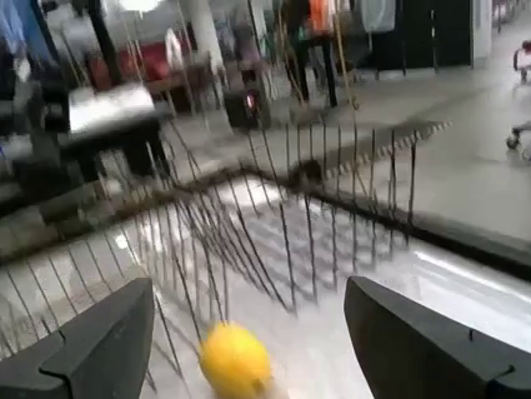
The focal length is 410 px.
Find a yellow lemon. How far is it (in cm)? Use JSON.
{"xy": [234, 355], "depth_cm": 30.5}
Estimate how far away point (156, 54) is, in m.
5.416
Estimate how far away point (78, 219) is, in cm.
73.7
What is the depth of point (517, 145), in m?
2.802
